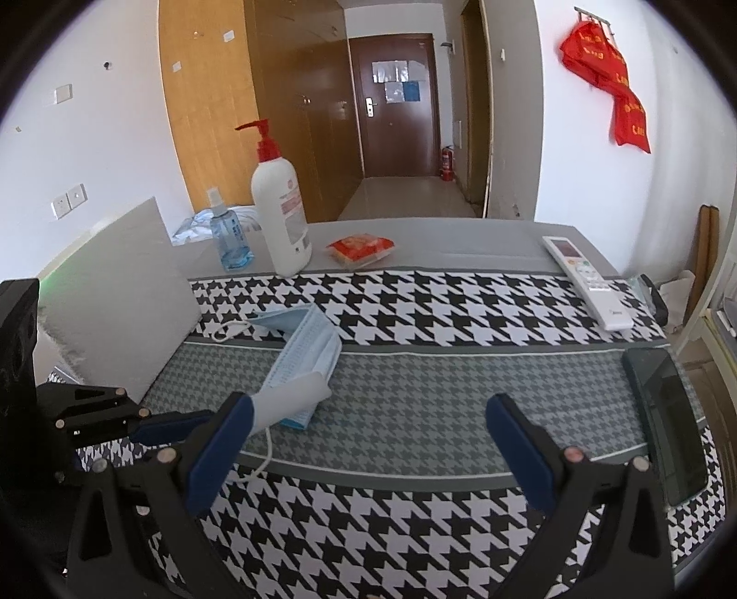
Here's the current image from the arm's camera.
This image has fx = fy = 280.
- Is the white remote less or more of a hazard to an arm working on the left side of the view than to one on the right?
- less
- Would choosing the white remote be an error if the request was for whichever of the white remote and the red snack packet @ (x=354, y=252) is further left in the image?
- yes
